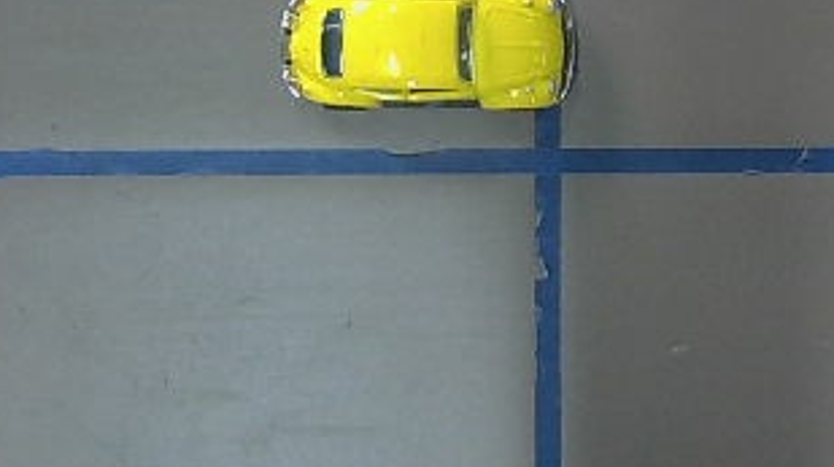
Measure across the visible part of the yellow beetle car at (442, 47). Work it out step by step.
Real size ≈ 11.2 cm
Endpoints: (284, 47), (576, 47)
Size in the image = 576 - 284 = 292 px
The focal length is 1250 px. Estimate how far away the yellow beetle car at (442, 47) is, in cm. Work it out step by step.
Distance from the camera = focal length · real size / size in the image = 1250 · 11.2 / 292 = 47.9 cm
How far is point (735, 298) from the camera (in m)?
0.49
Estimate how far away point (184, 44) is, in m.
0.50
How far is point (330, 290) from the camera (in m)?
0.49
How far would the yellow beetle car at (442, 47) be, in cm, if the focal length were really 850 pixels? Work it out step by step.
Distance from the camera = focal length · real size / size in the image = 850 · 11.2 / 292 = 32.6 cm
